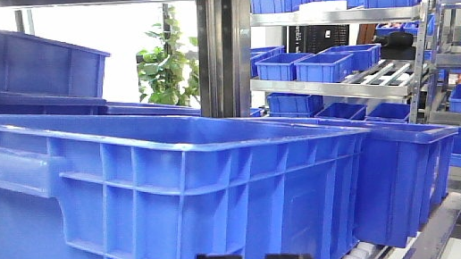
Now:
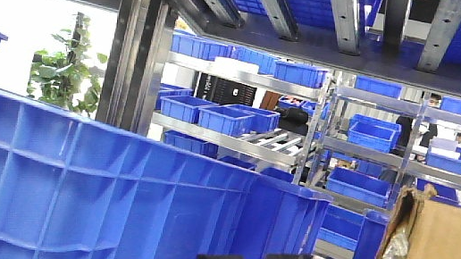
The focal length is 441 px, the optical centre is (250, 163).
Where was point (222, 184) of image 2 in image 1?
[330, 154]
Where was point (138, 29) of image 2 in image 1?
[216, 12]
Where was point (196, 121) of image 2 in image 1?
[294, 77]
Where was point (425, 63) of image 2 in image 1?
out of view
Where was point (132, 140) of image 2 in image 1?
[232, 151]
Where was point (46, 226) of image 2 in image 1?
[179, 247]
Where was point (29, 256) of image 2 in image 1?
out of view
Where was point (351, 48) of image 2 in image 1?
out of view
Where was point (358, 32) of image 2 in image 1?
out of view
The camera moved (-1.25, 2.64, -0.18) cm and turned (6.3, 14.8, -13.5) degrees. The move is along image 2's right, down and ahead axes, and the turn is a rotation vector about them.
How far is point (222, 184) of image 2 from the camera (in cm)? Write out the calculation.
Match in image 1: (330, 154)
Lens distortion: small
With the camera's turn undone = (330, 154) rotated by (-6.3, -14.8, 13.5) degrees = (210, 208)
Shift in y = 208 − 184 = 24 px
Pixels from centre = 208 − 163 = 45 px
Depth = (focal length × move down − pixels from centre × move ahead) / shift = (441 × 2.64 − 45 × (-0.18)) / 24 = (1164.24 − (-8.1)) / 24 = 1172.34 / 24 = 48.8 cm
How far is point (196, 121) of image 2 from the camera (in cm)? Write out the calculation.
Match in image 1: (294, 77)
Lens distortion: small
With the camera's turn undone = (294, 77) rotated by (-6.3, -14.8, 13.5) degrees = (194, 125)
Shift in y = 125 − 121 = 4 px, too small to triangulate
Depth by eye ≈ 273.6 cm
